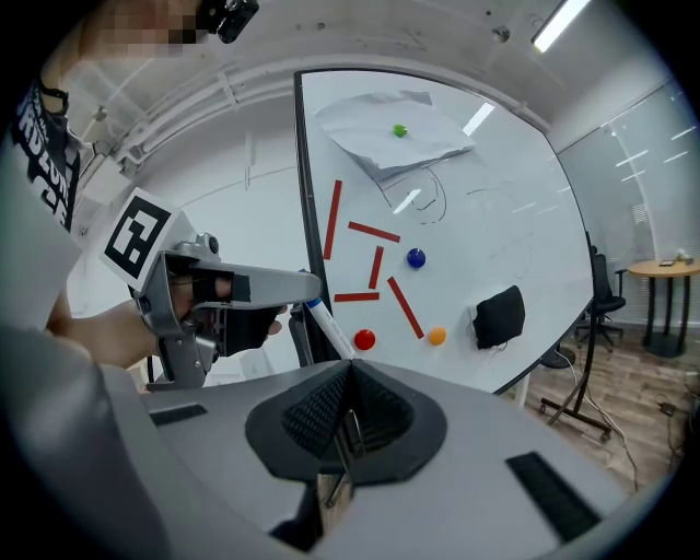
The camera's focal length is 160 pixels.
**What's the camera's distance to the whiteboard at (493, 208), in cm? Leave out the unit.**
27

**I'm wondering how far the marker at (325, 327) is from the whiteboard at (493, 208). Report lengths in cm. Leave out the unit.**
39

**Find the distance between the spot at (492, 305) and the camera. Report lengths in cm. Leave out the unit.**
21

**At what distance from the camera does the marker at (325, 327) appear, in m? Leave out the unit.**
0.16

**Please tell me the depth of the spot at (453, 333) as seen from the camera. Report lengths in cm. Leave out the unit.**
24

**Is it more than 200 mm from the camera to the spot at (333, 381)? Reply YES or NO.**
NO

